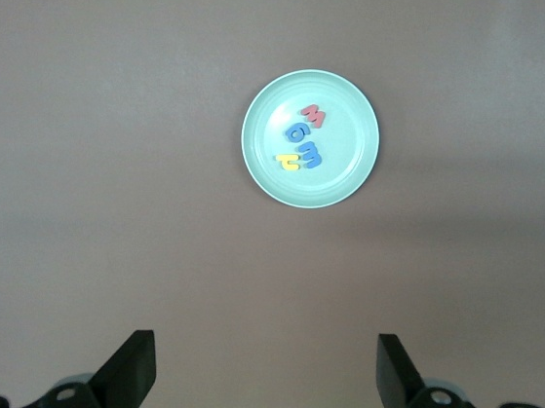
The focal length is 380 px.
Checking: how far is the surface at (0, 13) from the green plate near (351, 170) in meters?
Around 0.57 metres.
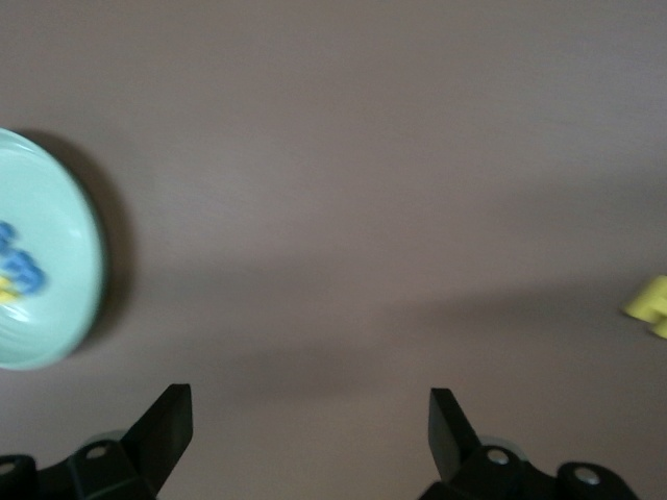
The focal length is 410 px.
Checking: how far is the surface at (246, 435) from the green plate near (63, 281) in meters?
Around 0.20 metres.
